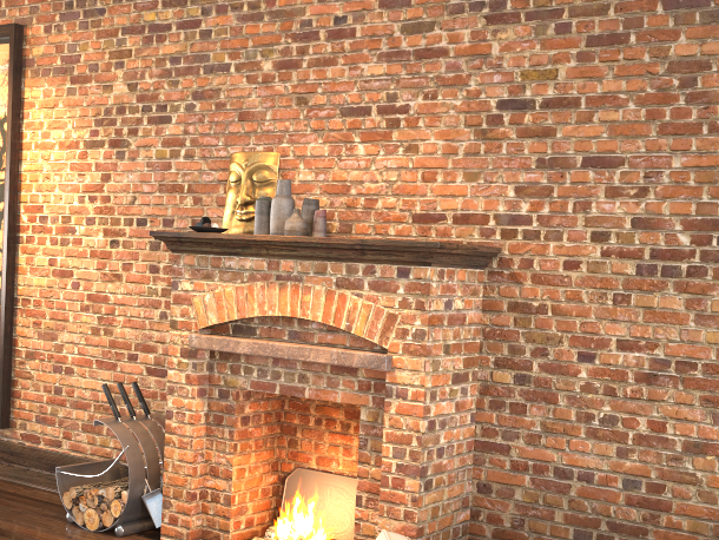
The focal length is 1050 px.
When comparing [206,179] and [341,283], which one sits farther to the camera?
[206,179]

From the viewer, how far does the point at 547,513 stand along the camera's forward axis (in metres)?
5.39

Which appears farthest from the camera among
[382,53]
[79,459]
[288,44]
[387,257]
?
[79,459]

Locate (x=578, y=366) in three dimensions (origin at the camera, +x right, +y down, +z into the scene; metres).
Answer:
(1.13, 0.49, 5.31)

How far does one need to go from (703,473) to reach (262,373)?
248cm

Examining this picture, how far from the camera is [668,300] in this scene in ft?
16.6

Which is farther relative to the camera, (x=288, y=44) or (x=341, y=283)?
(x=288, y=44)

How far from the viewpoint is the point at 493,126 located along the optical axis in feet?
18.5

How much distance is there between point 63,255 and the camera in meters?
7.68

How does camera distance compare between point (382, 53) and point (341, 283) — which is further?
point (382, 53)

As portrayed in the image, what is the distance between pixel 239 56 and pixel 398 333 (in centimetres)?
238

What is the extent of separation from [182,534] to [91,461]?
154 centimetres

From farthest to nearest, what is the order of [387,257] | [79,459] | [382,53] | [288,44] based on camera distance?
[79,459]
[288,44]
[382,53]
[387,257]

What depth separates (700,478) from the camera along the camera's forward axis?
492cm

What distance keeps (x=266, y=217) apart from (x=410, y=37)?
1.35 metres

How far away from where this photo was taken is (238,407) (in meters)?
6.10

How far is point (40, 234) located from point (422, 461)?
3.90m

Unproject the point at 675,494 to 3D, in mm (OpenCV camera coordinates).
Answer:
(1548, 1098, 4991)

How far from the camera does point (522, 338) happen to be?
5.51 metres

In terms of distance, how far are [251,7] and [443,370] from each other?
109 inches

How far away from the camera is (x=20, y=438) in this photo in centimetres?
792

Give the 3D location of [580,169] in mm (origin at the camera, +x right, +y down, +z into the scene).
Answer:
(1135, -517, 5340)

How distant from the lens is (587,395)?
528 centimetres
